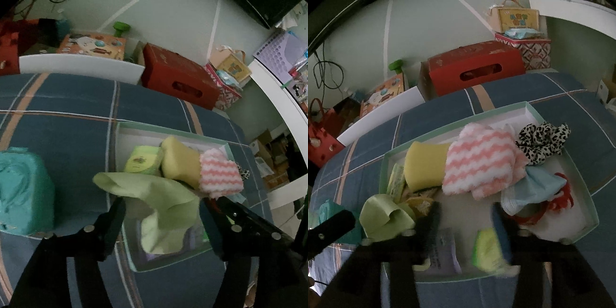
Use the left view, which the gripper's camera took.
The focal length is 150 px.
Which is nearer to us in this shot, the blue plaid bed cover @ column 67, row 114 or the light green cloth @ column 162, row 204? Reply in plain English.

Closer: the light green cloth

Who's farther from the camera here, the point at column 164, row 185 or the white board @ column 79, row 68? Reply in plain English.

The white board @ column 79, row 68 sits farther back.

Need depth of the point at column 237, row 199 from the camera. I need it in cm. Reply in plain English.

25.2 centimetres, roughly.

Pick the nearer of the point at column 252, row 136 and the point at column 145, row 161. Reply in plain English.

That's the point at column 145, row 161.

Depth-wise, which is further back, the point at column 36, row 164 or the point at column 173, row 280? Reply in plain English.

The point at column 173, row 280 is the farther one.

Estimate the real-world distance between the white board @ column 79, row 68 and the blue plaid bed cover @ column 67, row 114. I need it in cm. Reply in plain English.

I get 19.1 centimetres.

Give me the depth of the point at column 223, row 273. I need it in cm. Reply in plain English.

The camera is 20.2 centimetres from the point at column 223, row 273.

